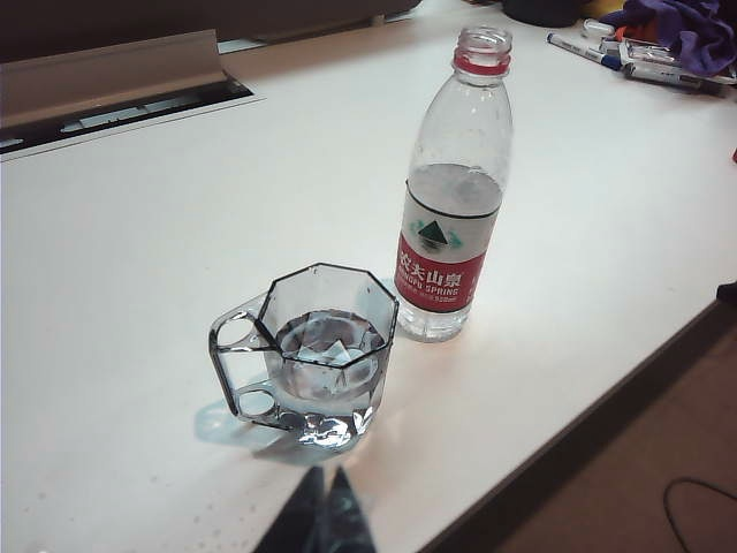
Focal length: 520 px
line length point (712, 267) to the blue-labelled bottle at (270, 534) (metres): not in frame
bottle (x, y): (451, 190)
